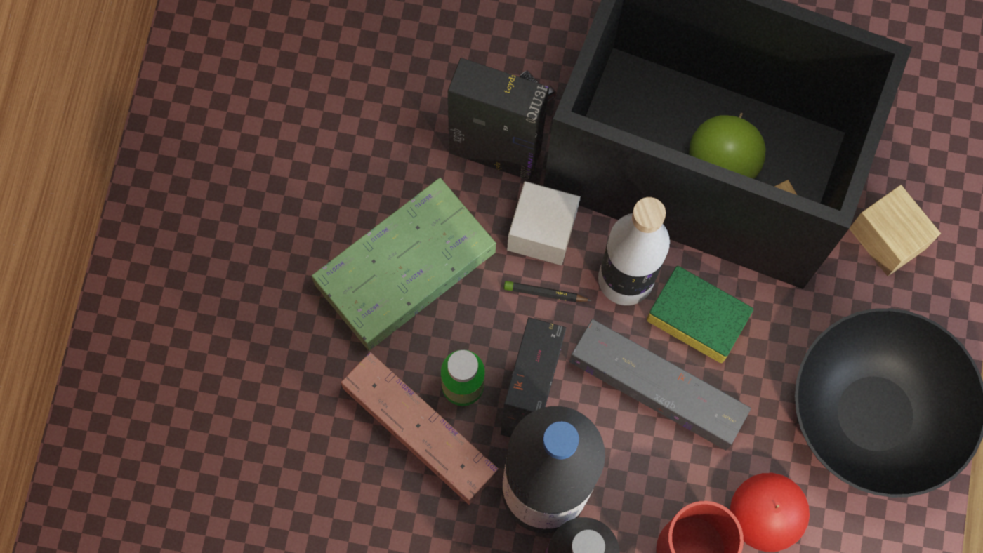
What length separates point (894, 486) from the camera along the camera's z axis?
1.66 m

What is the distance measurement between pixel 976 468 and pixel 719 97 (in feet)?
2.73

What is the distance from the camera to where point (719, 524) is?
64.86 inches

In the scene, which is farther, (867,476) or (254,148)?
(254,148)

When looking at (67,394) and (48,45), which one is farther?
(67,394)

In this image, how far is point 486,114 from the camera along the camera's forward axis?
1637 millimetres

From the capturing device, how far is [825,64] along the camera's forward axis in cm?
166.6

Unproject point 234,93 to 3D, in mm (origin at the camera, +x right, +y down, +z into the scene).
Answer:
(-284, -202, 1802)

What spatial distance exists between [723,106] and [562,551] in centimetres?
56.1

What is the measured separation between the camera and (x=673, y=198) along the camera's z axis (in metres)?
1.64

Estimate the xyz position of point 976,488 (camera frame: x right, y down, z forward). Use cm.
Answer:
(69.2, 30.3, 232.2)

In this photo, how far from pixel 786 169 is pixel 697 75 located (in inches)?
5.63

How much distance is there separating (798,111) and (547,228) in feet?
1.06

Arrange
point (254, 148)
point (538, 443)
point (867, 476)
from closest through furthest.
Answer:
point (538, 443) → point (867, 476) → point (254, 148)

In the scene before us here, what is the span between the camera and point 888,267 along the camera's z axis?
5.704ft

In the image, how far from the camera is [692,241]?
1.74m

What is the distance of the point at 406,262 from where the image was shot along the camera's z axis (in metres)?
1.71
